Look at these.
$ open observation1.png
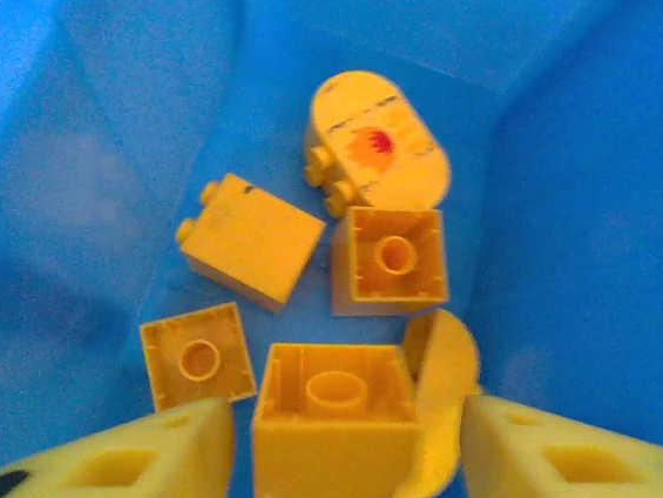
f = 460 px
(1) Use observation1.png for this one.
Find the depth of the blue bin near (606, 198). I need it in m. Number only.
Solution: 0.126
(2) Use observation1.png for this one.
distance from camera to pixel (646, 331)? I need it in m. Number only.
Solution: 0.101
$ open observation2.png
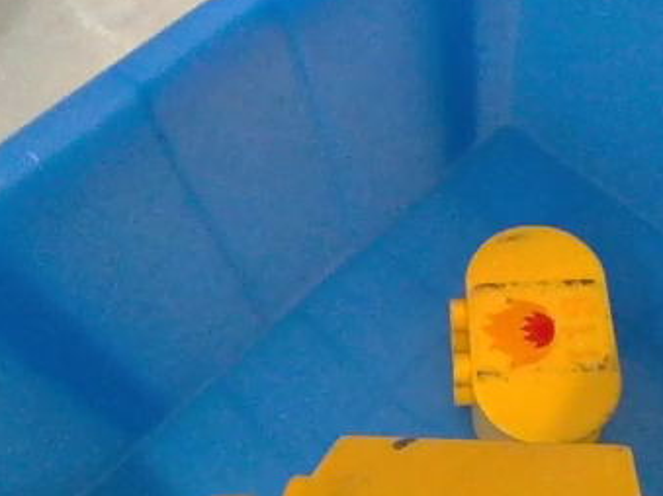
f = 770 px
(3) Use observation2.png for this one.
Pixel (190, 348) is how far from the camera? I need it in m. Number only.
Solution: 0.225
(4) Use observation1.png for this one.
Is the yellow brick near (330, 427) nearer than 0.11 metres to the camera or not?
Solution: Yes
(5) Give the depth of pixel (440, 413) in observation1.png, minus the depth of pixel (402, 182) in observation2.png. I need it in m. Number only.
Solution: -0.104
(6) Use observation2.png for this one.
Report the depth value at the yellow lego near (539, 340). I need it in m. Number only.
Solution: 0.198
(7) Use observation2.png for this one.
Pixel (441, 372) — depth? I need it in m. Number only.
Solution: 0.232
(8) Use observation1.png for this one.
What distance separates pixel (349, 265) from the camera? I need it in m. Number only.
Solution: 0.155
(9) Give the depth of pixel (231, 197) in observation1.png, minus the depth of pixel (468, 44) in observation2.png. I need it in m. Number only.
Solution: -0.070
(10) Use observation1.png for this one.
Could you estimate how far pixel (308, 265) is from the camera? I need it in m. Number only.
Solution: 0.187
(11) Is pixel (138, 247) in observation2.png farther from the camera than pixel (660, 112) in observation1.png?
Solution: Yes
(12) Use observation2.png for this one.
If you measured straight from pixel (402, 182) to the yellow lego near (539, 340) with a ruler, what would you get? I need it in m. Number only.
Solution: 0.075
